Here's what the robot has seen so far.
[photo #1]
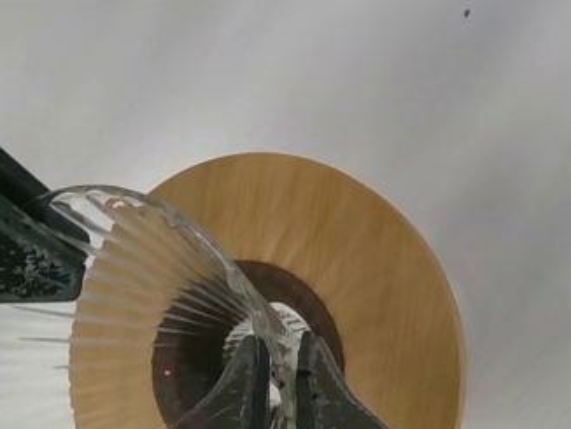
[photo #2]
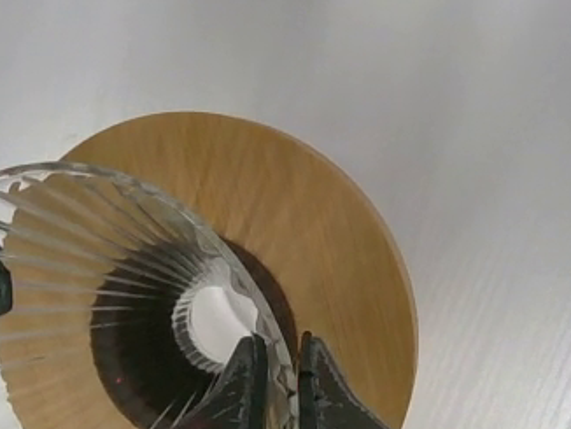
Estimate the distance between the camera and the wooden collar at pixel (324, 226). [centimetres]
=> 16.7
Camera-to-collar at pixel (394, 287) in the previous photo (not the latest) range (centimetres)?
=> 16.9
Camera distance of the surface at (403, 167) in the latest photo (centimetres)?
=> 30.6
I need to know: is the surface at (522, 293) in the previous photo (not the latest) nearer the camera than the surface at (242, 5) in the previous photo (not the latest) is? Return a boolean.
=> true
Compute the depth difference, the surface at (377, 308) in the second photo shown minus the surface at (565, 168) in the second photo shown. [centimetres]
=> -12.3
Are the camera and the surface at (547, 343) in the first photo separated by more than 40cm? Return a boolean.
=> false
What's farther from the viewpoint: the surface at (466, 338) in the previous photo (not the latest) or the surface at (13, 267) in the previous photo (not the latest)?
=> surface at (466, 338) in the previous photo (not the latest)
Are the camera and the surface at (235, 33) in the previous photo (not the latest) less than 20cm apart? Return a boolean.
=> false
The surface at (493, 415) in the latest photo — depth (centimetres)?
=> 29.9
